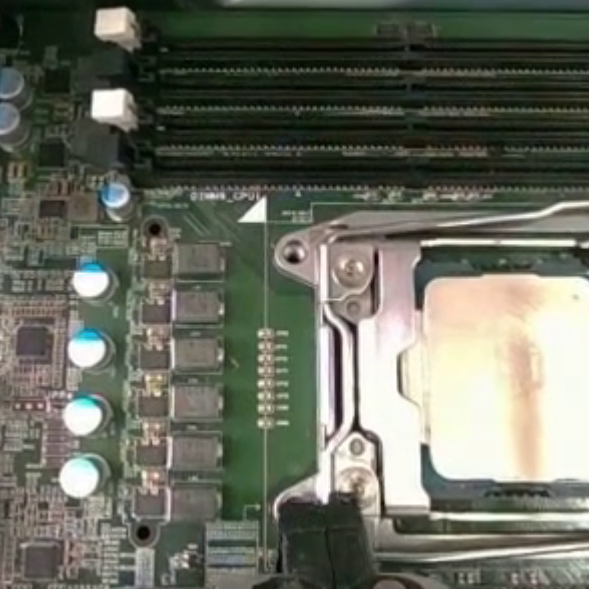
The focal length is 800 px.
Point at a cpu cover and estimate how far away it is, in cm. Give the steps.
Pixel: (369, 337)
Edges: (511, 214), (517, 555)
Size in pixels = sqrt((517 - 511)^2 + (555 - 214)^2) = 341 px
Actual size: about 7.3 cm
Depth = focal length * actual size / size in pixels = 800 * 7.3 / 341 = 17.1 cm
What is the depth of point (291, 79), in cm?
19.1
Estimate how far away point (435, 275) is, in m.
0.176
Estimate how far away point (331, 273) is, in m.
0.176
